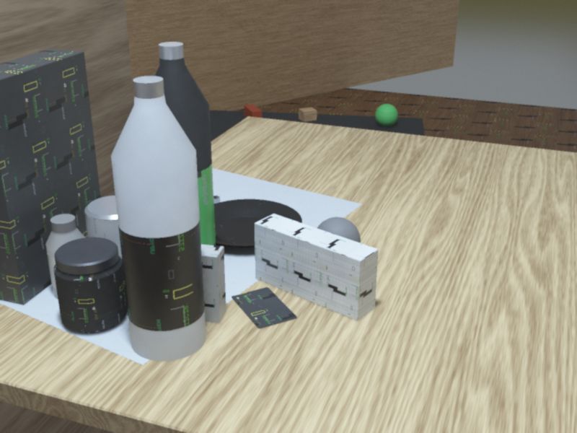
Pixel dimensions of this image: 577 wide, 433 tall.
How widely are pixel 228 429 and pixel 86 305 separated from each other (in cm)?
24.3

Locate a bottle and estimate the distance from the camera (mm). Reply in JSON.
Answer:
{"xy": [159, 228], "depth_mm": 751}

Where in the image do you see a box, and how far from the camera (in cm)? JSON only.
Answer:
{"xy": [316, 265], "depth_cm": 90.9}

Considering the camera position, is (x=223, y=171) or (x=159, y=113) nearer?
(x=159, y=113)

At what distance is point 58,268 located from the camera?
2.767 feet

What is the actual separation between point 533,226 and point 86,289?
698mm

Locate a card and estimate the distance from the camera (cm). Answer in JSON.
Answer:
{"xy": [263, 307], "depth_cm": 92.2}

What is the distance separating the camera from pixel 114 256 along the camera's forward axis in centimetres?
85.4

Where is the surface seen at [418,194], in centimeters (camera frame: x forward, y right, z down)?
(126.6, 22.7, -3.8)

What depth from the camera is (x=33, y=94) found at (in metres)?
0.887

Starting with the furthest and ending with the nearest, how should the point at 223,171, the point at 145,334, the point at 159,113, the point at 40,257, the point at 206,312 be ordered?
the point at 223,171, the point at 40,257, the point at 206,312, the point at 145,334, the point at 159,113

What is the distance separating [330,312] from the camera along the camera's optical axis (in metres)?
0.913

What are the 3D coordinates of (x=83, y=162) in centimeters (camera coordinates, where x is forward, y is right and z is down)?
(100.5, -28.5, -7.5)

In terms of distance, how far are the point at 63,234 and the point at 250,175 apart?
500 millimetres

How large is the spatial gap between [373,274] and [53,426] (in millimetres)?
1100

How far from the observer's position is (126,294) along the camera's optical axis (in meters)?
0.811

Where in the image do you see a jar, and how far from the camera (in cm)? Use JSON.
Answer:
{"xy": [90, 284], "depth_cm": 83.7}

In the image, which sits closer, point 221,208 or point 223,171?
point 221,208

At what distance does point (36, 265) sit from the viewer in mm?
940

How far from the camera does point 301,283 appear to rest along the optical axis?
3.072ft

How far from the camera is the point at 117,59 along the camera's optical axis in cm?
171.1
